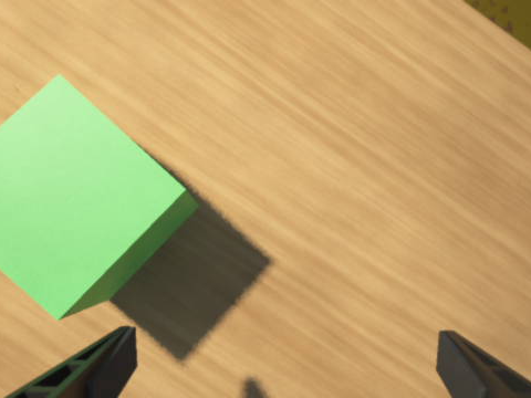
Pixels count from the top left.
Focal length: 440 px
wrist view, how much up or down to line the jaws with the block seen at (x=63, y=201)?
Just 4 centimeters up.

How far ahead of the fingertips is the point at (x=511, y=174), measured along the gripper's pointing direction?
About 9 centimeters along the axis.

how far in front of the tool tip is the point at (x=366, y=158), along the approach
9 centimeters more.

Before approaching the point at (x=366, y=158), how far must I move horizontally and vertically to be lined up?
Slide 4 centimeters to the right and 5 centimeters up.

